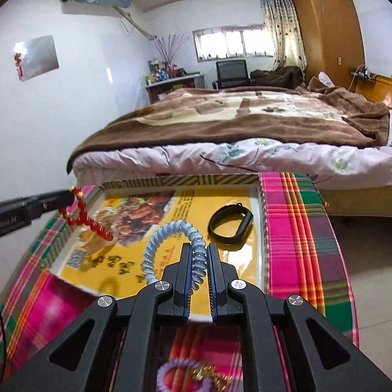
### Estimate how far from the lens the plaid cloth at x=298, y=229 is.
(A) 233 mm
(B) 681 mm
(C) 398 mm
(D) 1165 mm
(A) 233 mm

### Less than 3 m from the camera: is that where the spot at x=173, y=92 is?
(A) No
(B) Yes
(B) Yes

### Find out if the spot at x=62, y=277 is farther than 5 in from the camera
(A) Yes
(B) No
(A) Yes

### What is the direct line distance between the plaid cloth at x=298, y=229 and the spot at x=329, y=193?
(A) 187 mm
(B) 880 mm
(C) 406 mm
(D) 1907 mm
(C) 406 mm

